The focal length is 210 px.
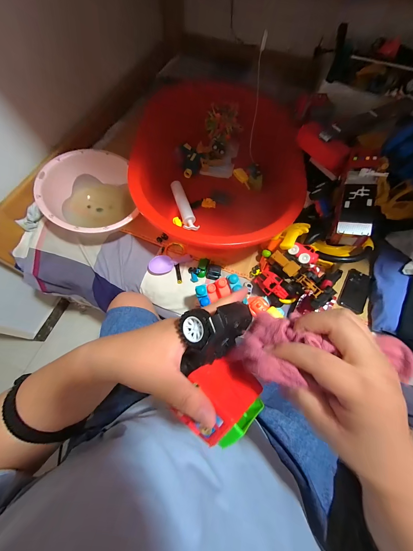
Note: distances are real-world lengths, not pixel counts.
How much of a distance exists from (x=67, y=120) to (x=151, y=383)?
3.580 ft

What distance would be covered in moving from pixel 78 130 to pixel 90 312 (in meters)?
0.83

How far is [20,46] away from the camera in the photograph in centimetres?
63.4

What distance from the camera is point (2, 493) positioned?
0.22m

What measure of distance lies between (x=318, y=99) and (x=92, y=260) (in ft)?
3.40

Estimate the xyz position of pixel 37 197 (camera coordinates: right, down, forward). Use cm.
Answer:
(-47.7, -22.1, 59.6)

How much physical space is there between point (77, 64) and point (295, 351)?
1.18m

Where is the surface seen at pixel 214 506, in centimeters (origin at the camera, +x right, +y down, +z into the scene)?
(0.9, 25.2, 23.0)

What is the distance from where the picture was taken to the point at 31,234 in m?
0.69

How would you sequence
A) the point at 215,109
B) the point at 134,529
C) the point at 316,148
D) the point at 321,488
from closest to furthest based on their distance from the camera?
the point at 134,529
the point at 321,488
the point at 316,148
the point at 215,109

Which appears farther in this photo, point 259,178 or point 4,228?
point 259,178

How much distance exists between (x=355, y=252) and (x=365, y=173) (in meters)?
0.22

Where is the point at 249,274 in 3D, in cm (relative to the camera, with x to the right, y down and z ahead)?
(14.2, -0.3, 69.5)

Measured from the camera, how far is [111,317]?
0.57 m

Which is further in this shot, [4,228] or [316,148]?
[316,148]

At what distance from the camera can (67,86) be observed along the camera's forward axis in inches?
31.12

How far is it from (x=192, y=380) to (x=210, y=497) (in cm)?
15.4

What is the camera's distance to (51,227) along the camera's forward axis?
26.46 inches

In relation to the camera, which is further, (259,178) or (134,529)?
(259,178)

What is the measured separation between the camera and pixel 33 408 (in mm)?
237

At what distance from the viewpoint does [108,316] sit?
58.2 cm

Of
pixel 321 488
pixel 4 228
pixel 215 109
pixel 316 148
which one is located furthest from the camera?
pixel 215 109

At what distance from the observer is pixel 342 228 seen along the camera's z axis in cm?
56.6
